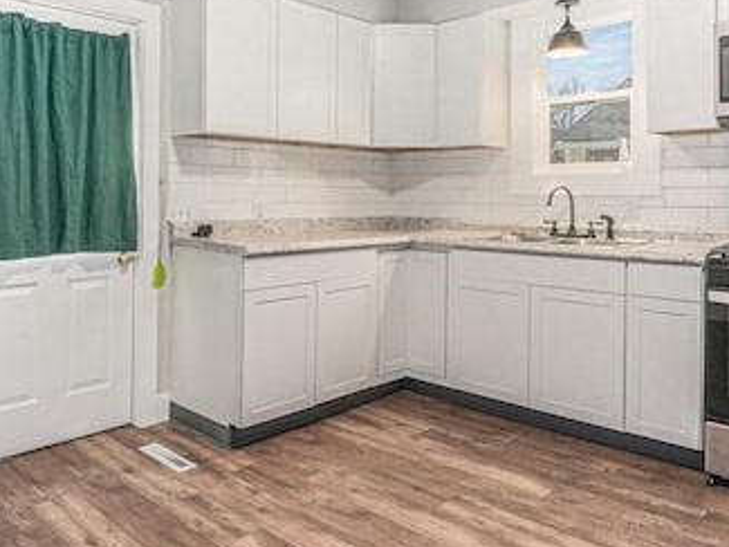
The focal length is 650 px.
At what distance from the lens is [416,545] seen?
94.8 inches

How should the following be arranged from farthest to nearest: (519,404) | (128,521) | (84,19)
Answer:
(519,404) > (84,19) > (128,521)

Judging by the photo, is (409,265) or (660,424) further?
(409,265)

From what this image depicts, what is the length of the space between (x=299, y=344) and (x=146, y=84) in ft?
5.24

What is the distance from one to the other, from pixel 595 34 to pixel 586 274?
5.42ft

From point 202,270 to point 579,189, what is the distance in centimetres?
229

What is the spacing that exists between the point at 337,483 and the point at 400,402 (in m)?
1.14

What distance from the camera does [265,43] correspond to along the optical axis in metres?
3.54

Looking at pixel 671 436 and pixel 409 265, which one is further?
pixel 409 265

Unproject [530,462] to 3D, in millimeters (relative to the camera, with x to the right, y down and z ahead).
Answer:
(740, 839, 3149)

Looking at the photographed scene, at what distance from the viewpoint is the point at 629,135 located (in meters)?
3.86

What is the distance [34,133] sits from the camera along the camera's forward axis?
287 cm

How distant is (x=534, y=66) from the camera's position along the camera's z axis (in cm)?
419

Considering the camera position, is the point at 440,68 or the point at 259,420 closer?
the point at 259,420

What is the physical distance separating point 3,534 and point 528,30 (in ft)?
12.8

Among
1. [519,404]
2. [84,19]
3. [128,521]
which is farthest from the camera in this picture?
[519,404]

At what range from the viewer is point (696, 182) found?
3537mm

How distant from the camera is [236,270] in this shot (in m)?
3.13

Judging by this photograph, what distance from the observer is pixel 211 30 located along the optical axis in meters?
3.25

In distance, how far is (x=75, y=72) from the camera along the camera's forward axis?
2.97 metres

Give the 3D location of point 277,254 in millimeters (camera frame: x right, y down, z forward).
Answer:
(-445, -107, 3229)

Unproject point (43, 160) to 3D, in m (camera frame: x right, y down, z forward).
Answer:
(-1.51, -0.53, 2.91)

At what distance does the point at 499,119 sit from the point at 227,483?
9.05ft
